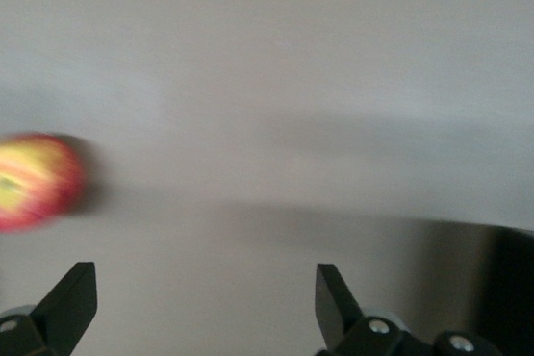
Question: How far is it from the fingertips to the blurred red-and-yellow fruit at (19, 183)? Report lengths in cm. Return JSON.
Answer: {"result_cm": 16.2}

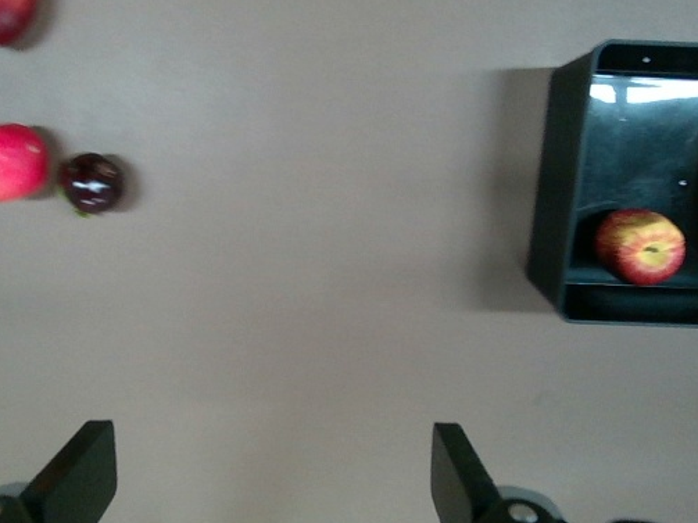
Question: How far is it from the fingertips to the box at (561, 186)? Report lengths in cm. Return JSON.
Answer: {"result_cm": 42.1}

